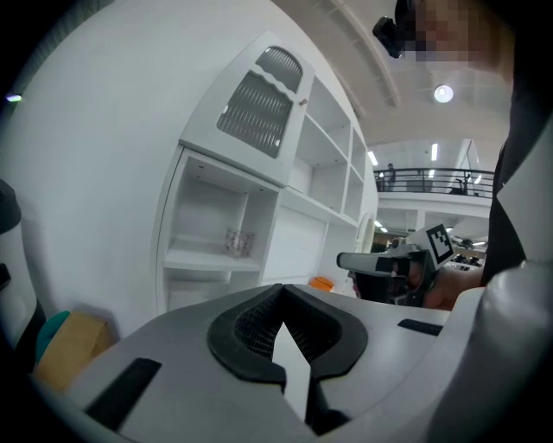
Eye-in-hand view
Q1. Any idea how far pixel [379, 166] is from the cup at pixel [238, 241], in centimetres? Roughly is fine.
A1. ~555 centimetres

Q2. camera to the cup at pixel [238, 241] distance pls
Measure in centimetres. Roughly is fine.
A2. ~38 centimetres

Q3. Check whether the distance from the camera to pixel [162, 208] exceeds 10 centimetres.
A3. yes

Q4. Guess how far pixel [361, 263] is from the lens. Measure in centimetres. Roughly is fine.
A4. ~16 centimetres

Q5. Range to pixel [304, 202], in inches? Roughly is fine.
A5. ~20 inches

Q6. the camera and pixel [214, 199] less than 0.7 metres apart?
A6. yes

